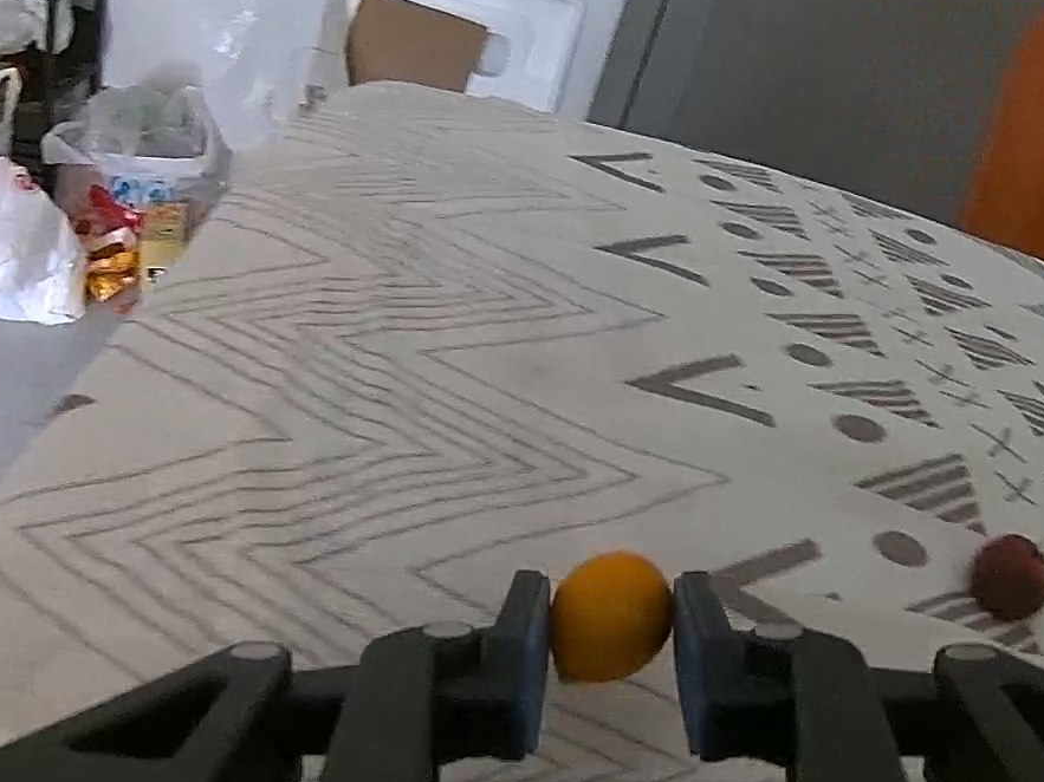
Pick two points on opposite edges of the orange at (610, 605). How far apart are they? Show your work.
Real size ≈ 2.0 cm
Edge pixels: (610, 553), (610, 681)
Size in the image = 681 - 553 = 128 px
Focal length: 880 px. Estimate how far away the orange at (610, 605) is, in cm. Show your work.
Distance = focal length · real size / size in the image = 880 · 2.0 / 128 = 13.8 cm
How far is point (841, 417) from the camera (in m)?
0.284
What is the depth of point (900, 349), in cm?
34.6
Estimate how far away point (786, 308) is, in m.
0.342
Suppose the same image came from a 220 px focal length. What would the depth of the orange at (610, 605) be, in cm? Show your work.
Distance = focal length · real size / size in the image = 220 · 2.0 / 128 = 3.4 cm
